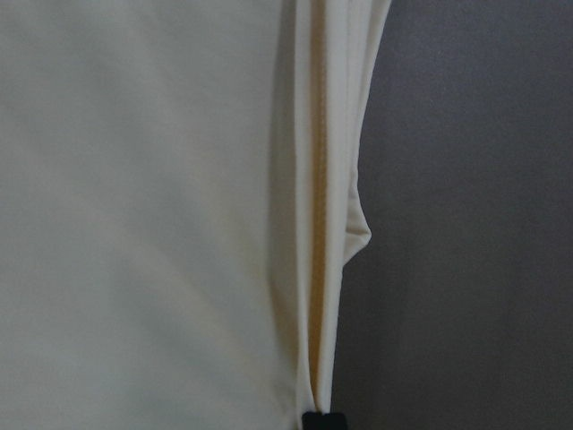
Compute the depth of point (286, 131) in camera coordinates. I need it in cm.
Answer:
18.1 centimetres.
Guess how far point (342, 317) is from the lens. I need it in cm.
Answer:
17.9 centimetres.
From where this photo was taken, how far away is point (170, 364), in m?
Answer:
0.167 metres.
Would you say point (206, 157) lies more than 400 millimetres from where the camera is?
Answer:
Nope.
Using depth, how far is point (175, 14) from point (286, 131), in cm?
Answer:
7.0 centimetres.
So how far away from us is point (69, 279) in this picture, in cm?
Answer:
16.6 centimetres.
